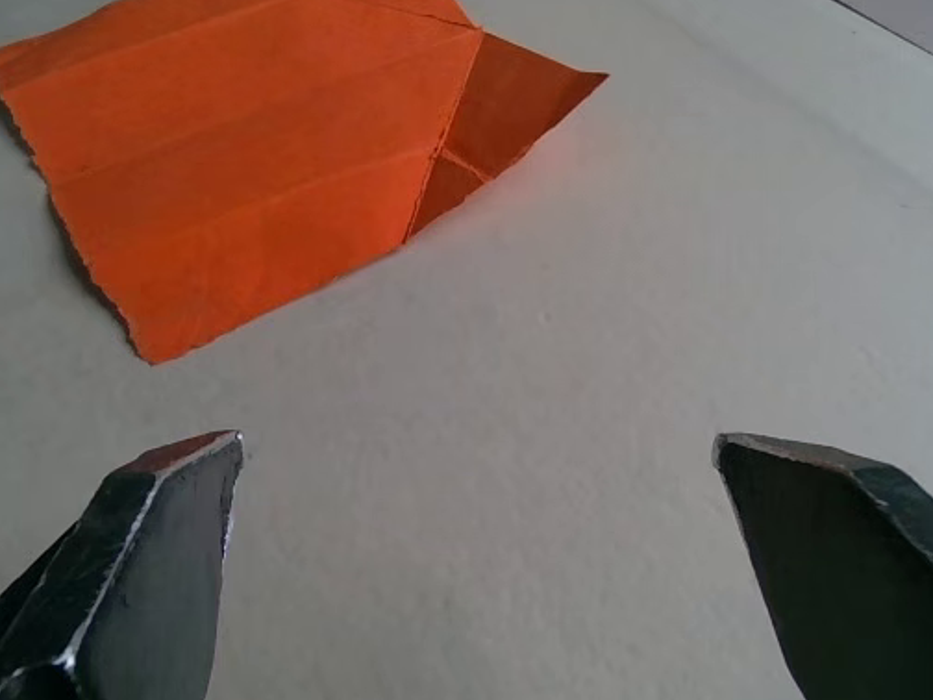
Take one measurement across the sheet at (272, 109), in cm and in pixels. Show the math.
Physical span ~ 14.4 cm
Edges: (58, 217), (465, 14)
Span in pixels = sqrt((465 - 58)**2 + (217 - 14)**2) = 455 px
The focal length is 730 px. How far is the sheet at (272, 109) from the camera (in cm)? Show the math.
Distance from the camera = focal length * physical span / span in pixels = 730 * 14.4 / 455 = 23.1 cm
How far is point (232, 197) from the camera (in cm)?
19.8
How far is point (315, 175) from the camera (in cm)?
20.2
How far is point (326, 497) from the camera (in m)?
0.16
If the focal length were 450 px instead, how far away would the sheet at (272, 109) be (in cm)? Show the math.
Distance from the camera = focal length * physical span / span in pixels = 450 * 14.4 / 455 = 14.2 cm
